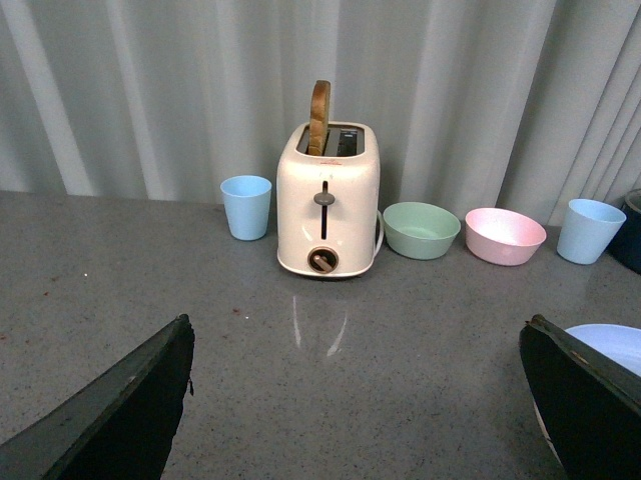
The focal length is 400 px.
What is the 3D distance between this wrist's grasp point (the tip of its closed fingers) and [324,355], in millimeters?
354

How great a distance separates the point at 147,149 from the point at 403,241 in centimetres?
46.2

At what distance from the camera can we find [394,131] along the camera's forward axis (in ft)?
2.234

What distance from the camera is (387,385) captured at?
1.341 ft

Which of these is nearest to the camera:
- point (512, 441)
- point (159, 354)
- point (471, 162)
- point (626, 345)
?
point (159, 354)

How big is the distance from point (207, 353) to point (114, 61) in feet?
1.630

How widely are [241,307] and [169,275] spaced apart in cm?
13.1

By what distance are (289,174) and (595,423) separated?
1.400 ft

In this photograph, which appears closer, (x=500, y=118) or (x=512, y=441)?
(x=512, y=441)

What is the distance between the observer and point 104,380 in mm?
73

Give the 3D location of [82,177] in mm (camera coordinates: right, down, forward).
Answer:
(-441, -128, 736)

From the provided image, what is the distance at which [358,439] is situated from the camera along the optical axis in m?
0.354

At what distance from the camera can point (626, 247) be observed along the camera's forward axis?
0.621 m

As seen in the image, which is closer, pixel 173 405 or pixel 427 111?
pixel 173 405

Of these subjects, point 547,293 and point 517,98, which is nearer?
point 547,293

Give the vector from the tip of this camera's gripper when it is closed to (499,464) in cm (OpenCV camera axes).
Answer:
(14.4, 16.5, 23.7)

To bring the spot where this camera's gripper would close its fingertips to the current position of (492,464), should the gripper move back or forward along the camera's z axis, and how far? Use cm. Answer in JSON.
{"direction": "forward", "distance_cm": 23.6}

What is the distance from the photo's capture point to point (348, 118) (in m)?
0.681

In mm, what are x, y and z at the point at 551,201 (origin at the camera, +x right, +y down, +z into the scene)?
(407, -79, 699)

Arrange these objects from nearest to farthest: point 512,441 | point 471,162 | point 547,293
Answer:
1. point 512,441
2. point 547,293
3. point 471,162

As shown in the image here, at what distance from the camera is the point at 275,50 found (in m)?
0.634

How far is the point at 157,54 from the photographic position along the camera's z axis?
628mm

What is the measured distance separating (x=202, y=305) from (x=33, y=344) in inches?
7.31

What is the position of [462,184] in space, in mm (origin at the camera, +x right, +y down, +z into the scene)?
(250, -109, 702)

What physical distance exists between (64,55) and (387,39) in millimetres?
513

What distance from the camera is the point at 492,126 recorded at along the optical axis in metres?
0.629

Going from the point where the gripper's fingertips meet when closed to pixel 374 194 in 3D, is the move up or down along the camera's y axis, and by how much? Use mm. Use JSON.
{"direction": "up", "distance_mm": 86}
